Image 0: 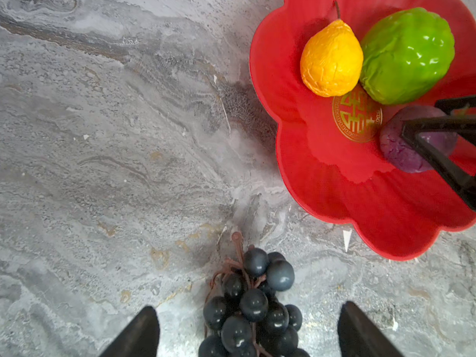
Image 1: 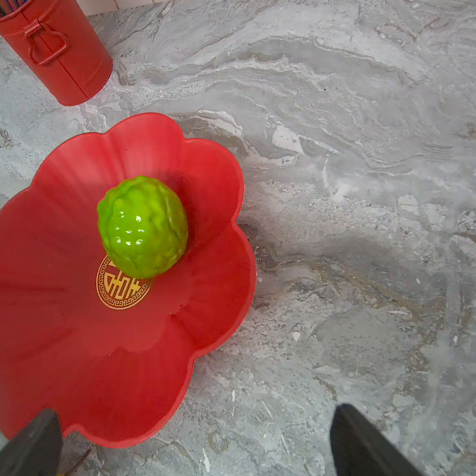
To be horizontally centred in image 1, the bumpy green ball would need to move right.
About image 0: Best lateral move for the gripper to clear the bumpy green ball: left.
